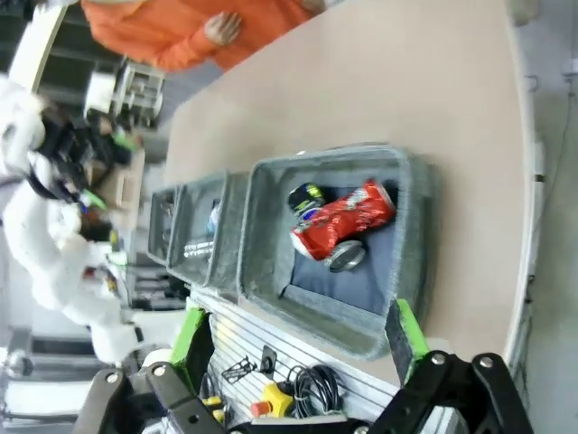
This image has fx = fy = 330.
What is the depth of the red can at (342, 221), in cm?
40.8
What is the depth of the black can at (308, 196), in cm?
48.5
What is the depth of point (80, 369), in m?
4.109
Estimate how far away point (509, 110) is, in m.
0.284
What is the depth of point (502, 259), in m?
0.287
